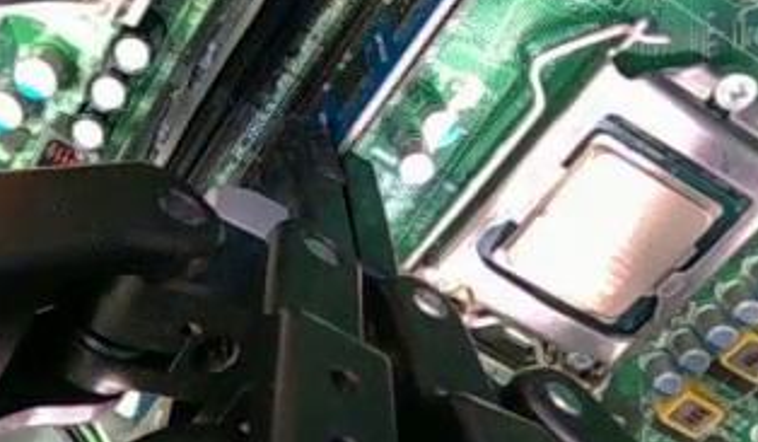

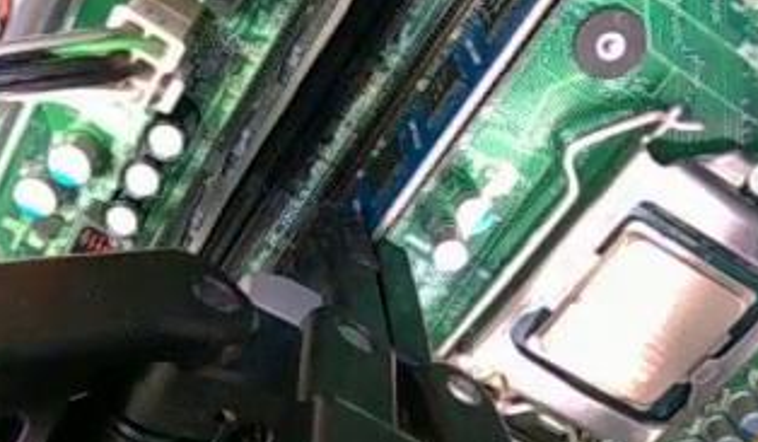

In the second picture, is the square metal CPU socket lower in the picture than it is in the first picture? Yes.
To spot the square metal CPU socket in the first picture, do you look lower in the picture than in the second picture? No.
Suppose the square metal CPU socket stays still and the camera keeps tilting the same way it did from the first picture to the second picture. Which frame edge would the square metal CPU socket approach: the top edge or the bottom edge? The bottom edge.
